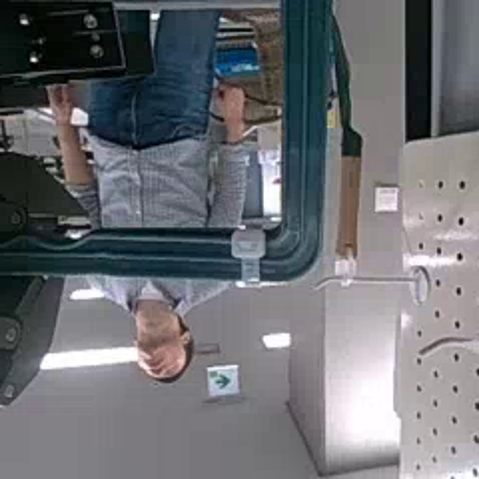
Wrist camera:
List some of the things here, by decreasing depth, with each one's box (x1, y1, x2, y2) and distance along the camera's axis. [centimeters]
- green exit sign: [208, 365, 241, 399], 316.3 cm
- white pegboard hook: [313, 257, 431, 305], 40.7 cm
- tool with wooden handle: [333, 20, 363, 261], 37.4 cm

